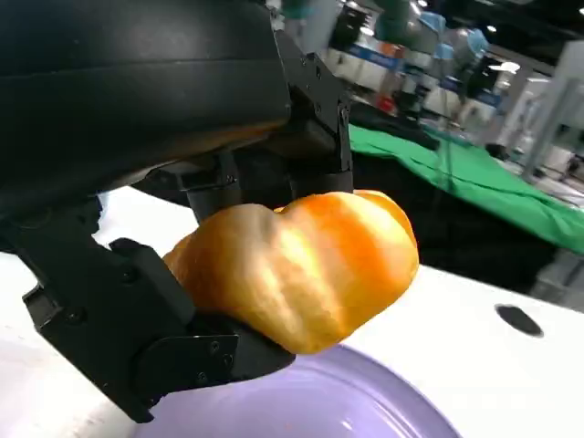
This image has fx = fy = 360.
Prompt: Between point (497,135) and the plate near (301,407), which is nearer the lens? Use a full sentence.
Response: In the comparison between the plate near (301,407) and point (497,135), the closer to the camera is the plate near (301,407).

